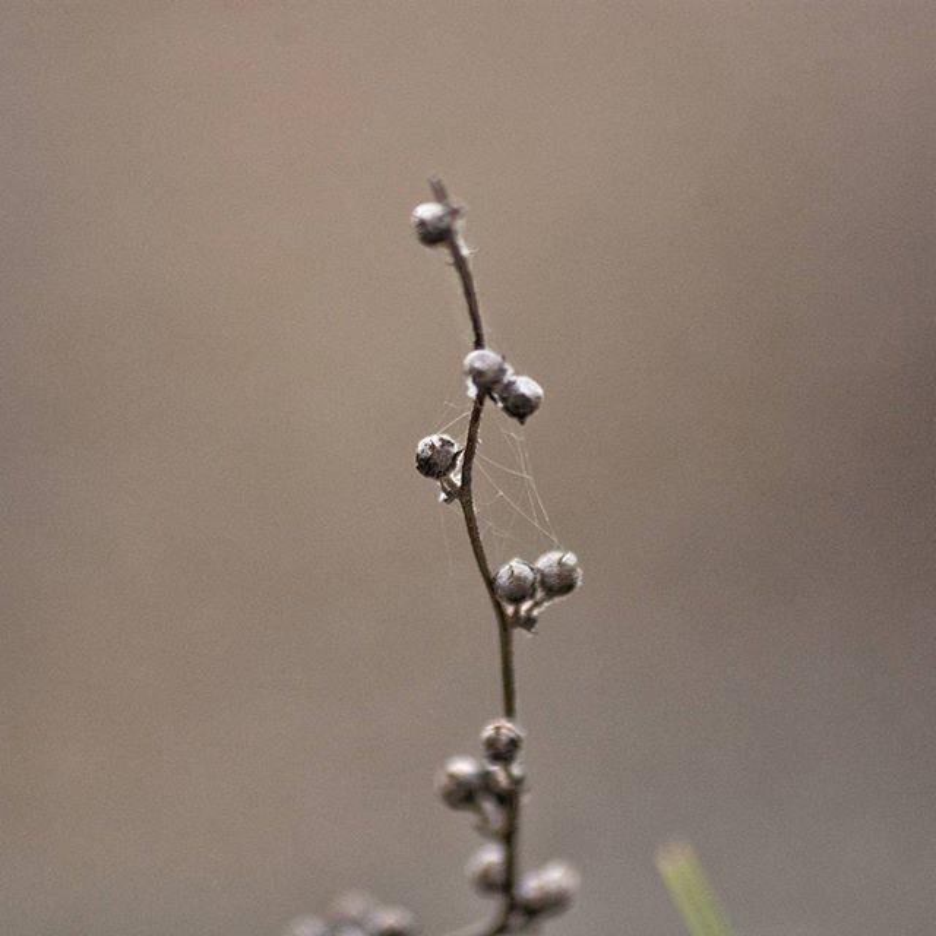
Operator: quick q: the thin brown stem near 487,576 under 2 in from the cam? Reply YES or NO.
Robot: NO
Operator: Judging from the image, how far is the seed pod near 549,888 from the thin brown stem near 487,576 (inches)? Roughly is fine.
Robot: 1 in
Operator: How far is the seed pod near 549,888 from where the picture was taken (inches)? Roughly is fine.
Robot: 5 in
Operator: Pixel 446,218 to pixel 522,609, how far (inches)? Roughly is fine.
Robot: 1 in
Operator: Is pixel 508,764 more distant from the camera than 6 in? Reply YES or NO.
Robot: NO
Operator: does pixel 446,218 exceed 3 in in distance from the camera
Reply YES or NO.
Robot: YES
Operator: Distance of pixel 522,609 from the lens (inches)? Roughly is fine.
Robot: 4 in
